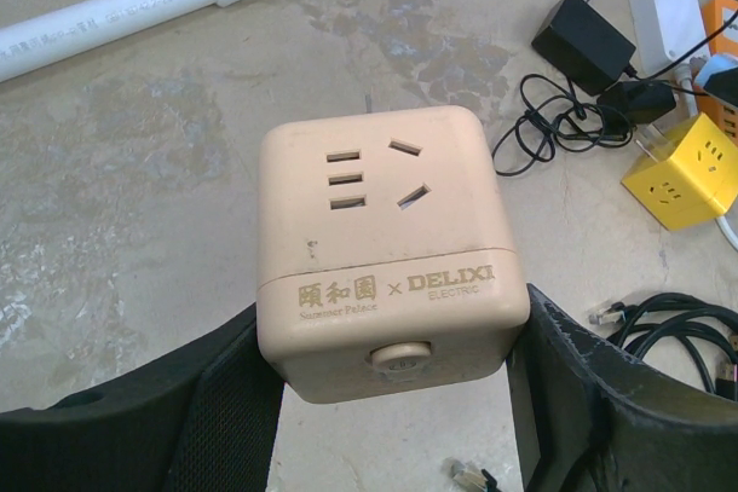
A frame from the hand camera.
Q: The yellow adapter at column 686, row 178 should sit in the middle of the final image. Adding canvas is not allowed, only trimming: which side, left or right?
A: Left.
Q: From the point of view of a person staring straight into this camera, is the black adapter at column 580, row 41 toward their right or left?
A: Left.
Q: Advising a photographer using on-camera flash on two matching objects: which risks being underexposed, the beige cube socket at column 395, row 293 or the yellow adapter at column 686, row 178?
A: The yellow adapter.
Q: If this photo were printed on thin paper and held up to a light, would the yellow adapter at column 686, row 178 look to the right or left of the beige cube socket at column 395, row 293 when seen from the front?
A: Right.
Q: If the photo were read like a map with north at the top, which of the beige cube socket at column 395, row 293 or the black adapter at column 580, row 41 would be further north?
A: The black adapter.
Q: If this photo is mirrored horizontally, which side of the black adapter at column 580, row 41 will the beige cube socket at column 395, row 293 be on, left or right?
A: Right.
